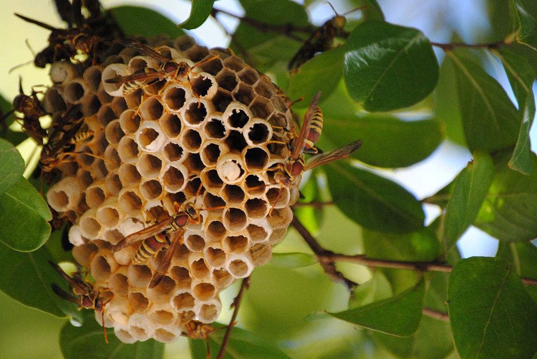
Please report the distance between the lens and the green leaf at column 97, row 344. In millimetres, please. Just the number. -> 210
